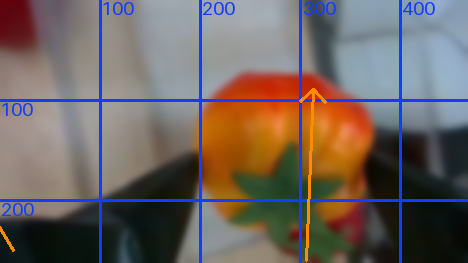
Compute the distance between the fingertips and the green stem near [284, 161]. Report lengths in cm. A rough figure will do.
2
